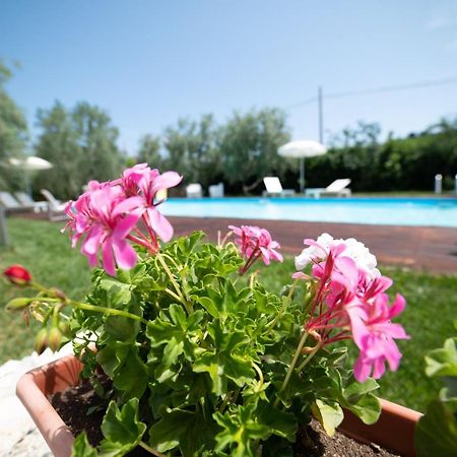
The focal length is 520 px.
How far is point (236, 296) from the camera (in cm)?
43.9
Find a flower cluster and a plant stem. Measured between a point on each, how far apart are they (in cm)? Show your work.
Flower cluster: at (352, 303), depth ≈ 42.2 cm
Plant stem: at (107, 311), depth ≈ 42.9 cm
Difference across the image ≈ 20.1 cm
Depth difference = 42.9 - 42.2 = 0.7 cm
Total distance = sqrt(difference across the image^2 + depth difference^2) = sqrt(20.1^2 + 0.7^2) = 20.1 cm
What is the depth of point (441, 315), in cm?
60.3
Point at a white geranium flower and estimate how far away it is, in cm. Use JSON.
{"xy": [349, 252], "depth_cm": 43.3}
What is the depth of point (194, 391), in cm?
43.6
